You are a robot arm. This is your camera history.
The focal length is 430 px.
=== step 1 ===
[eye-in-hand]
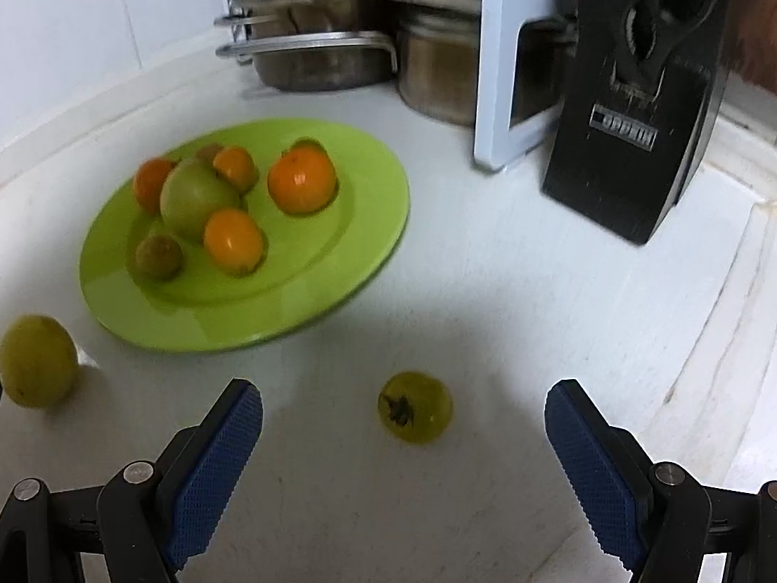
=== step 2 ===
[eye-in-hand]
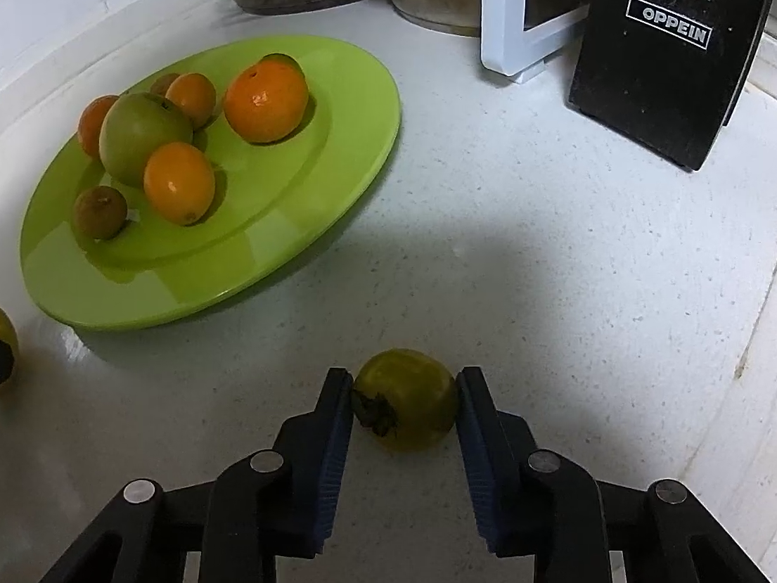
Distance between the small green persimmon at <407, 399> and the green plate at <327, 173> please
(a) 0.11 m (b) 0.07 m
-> a
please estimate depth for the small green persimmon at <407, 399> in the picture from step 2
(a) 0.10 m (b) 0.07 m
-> a
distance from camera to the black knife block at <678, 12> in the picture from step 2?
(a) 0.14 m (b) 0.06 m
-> a
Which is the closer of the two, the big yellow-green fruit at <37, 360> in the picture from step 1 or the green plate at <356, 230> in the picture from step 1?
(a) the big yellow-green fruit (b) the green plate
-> a
